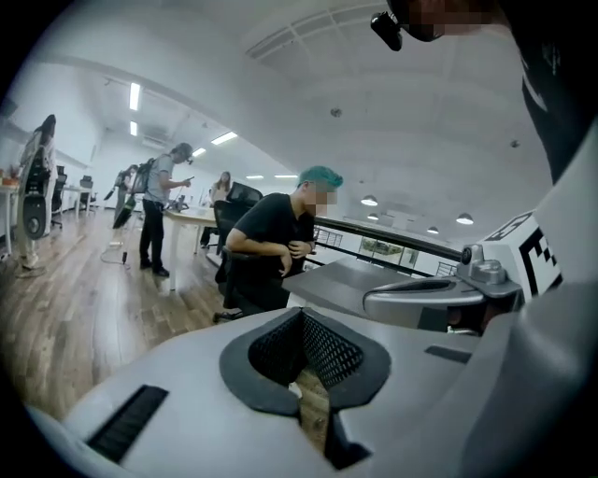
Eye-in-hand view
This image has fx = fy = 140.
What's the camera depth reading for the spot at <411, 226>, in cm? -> Approx. 588 cm
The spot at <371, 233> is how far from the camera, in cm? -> Approx. 105 cm
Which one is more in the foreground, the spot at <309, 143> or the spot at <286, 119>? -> The spot at <286, 119>
